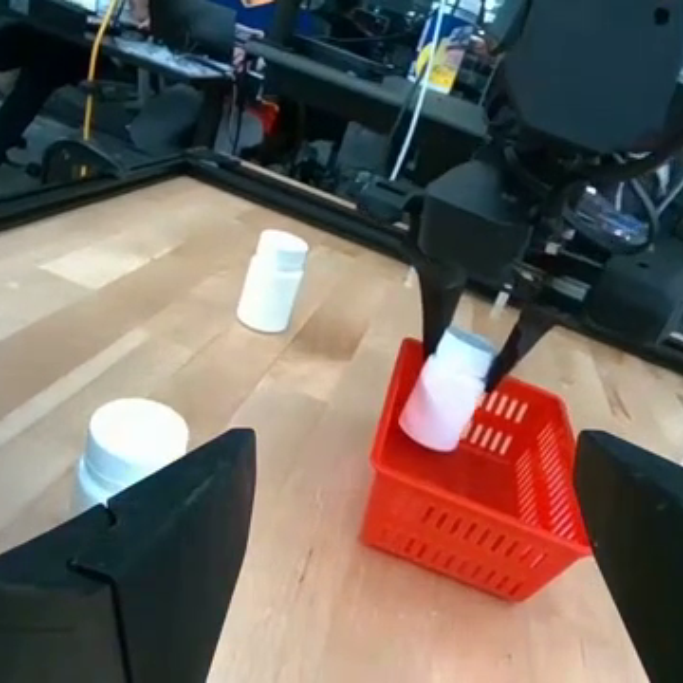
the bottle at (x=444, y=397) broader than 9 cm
no
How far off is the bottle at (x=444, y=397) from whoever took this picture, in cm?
37.9 cm
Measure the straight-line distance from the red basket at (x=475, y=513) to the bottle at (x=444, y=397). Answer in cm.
10.0 cm
